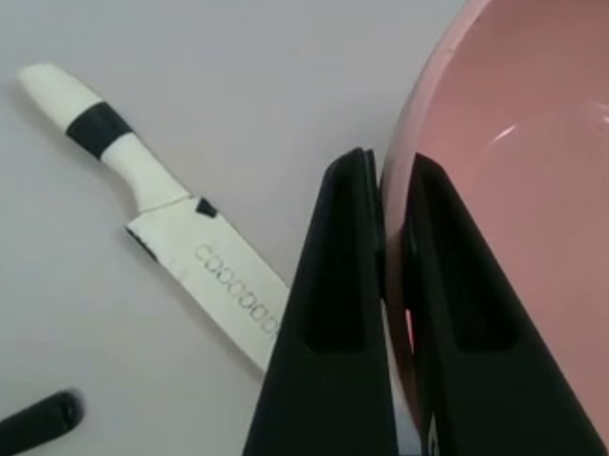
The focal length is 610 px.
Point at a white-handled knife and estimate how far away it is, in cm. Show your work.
Location: (185, 235)
Opposite edges: (130, 232), (180, 184)
Size in pixels = √((180 - 130)² + (232 - 184)²) = 69 px
Real size ≈ 3.8 cm
Depth = focal length · real size / size in pixels = 610 · 3.8 / 69 = 33.6 cm
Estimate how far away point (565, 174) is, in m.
0.158
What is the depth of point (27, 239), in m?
0.326
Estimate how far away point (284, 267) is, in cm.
35.4
